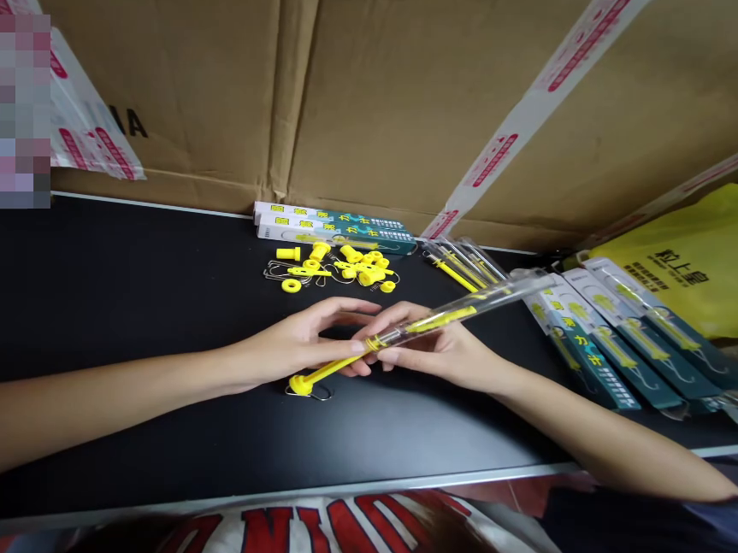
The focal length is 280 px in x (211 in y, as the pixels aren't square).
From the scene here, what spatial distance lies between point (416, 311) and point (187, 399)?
0.605 ft

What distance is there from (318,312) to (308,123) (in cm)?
26.1

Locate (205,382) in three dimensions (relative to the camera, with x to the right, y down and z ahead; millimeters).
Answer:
(-109, 94, 171)

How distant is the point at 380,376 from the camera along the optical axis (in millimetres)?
302

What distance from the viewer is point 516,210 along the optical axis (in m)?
0.463

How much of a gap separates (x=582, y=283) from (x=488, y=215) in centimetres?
18.8

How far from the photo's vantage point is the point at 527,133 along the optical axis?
1.132ft

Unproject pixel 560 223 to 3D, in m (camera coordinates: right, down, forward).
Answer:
(0.304, -0.113, 0.509)

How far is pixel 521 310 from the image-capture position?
0.440m

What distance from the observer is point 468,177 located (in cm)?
38.9

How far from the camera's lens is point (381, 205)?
41.7 centimetres

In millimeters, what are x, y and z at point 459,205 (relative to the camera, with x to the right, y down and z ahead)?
(128, -136, 433)

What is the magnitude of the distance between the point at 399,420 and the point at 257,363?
8.61 inches

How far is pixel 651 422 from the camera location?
38.5cm

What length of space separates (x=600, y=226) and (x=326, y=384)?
563 millimetres

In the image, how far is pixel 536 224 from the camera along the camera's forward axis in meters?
0.504

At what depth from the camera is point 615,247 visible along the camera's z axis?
0.486 metres
